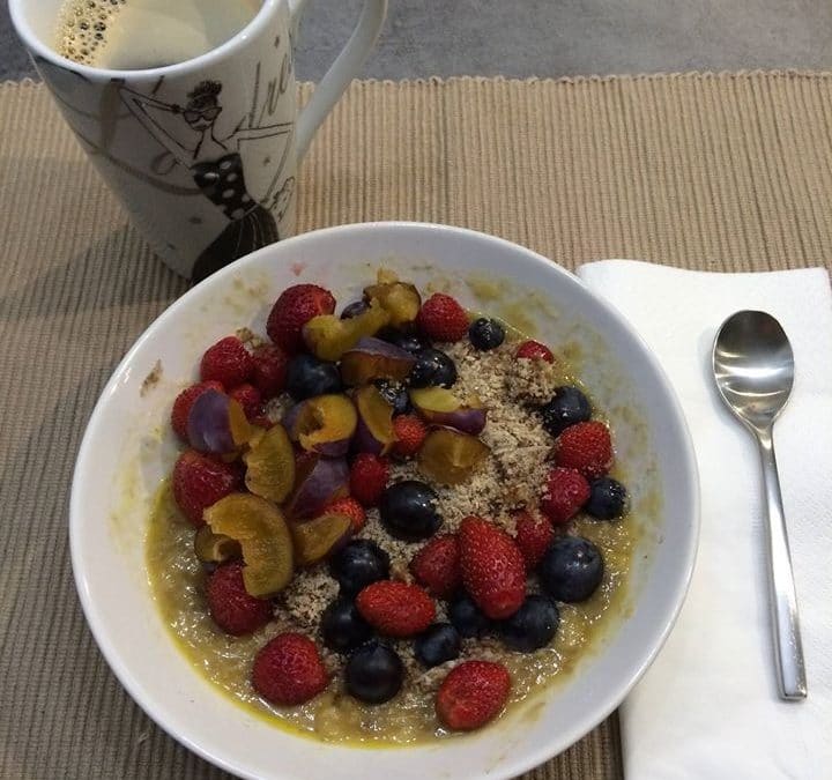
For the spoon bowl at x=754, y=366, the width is 1 inch.
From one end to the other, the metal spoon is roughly 5 inches.
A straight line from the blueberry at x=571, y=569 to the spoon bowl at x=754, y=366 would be 5 inches long.
